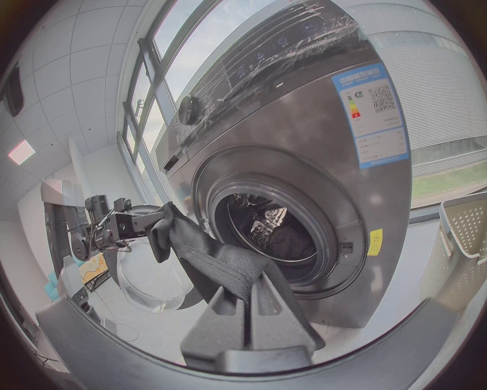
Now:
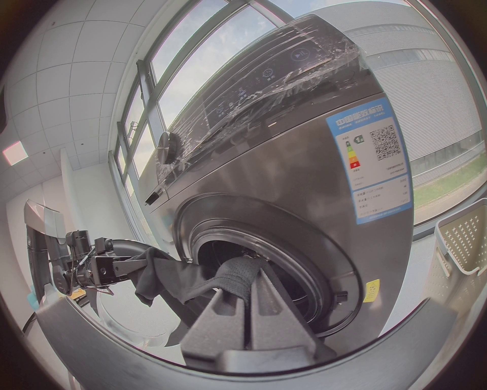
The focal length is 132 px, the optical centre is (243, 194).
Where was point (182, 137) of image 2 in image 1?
[204, 98]
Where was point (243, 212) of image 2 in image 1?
[260, 162]
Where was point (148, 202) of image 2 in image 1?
[166, 168]
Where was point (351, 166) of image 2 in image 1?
[353, 116]
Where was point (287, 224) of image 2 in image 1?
[299, 169]
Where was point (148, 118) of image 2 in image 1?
[155, 93]
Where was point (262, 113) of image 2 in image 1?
[278, 74]
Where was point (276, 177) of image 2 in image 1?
[290, 126]
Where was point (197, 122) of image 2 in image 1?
[219, 83]
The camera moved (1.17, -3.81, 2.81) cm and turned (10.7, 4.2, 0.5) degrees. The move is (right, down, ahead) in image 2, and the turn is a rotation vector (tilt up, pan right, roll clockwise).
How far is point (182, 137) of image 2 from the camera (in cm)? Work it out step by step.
In image 1: (204, 98)
Lens distortion: too large to triangulate
Estimated depth ≈ 19.2 cm
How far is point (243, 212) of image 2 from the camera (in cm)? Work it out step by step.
In image 1: (260, 162)
Lens distortion: small
Corrected for the turn = (260, 162) rotated by (-10.7, -4.2, -0.5) degrees = (250, 187)
Shift in y = 187 - 212 = -25 px
Pixels from centre = 187 - 194 = -7 px
Depth = (focal length · move down - pixels from centre · move ahead) / shift = (132 · (-3.81) - (-7) · 2.81) / (-25) = (-502.92 - (-19.67)) / (-25) = -483.25 / (-25) = 19.3 cm
